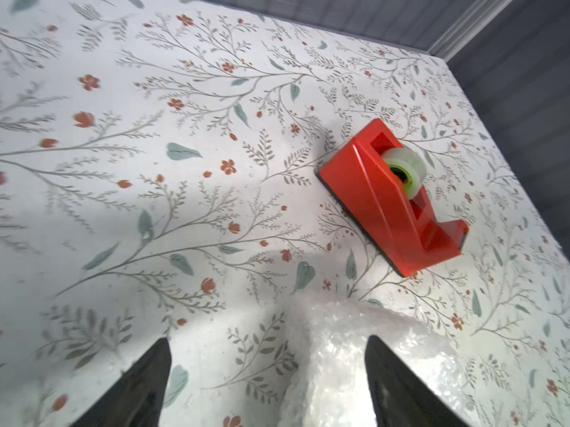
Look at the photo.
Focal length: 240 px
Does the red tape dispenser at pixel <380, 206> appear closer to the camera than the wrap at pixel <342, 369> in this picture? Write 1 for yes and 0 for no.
0
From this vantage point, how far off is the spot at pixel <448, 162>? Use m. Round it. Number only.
0.43
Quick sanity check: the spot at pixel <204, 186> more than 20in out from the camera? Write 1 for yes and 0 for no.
0
